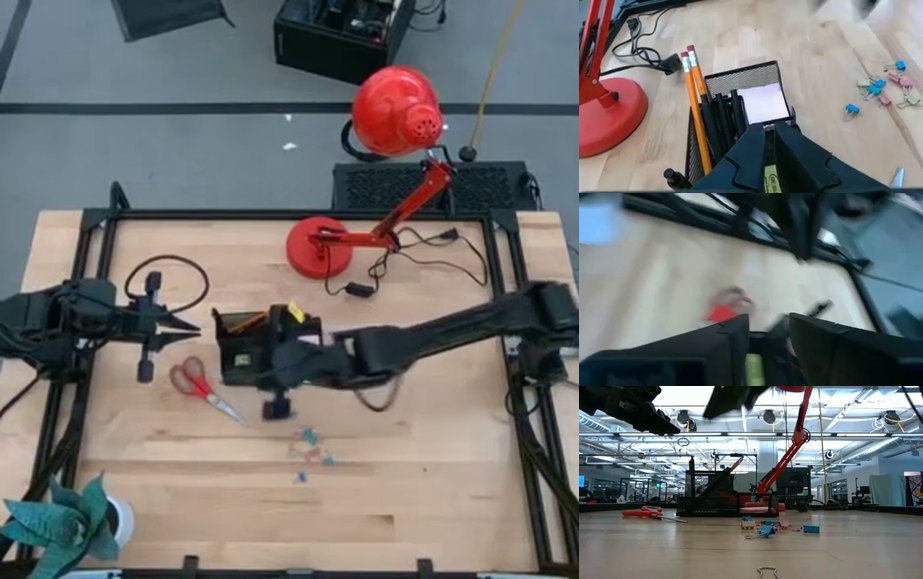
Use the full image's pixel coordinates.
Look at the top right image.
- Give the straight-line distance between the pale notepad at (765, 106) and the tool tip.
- About 242 mm.
